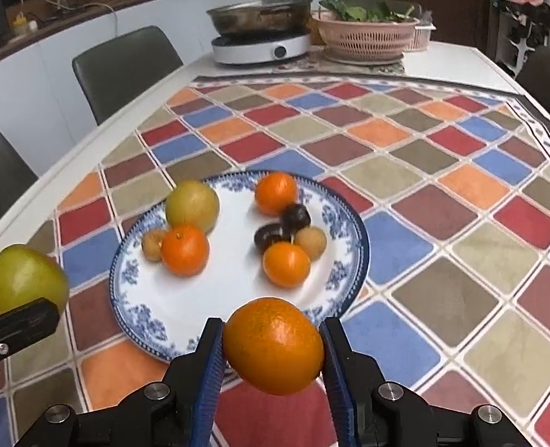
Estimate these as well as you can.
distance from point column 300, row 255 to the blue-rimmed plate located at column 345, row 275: 0.04 m
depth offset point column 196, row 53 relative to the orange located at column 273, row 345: 1.64 m
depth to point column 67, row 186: 0.42 m
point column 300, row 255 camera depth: 0.24 m
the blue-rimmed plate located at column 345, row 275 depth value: 0.24 m
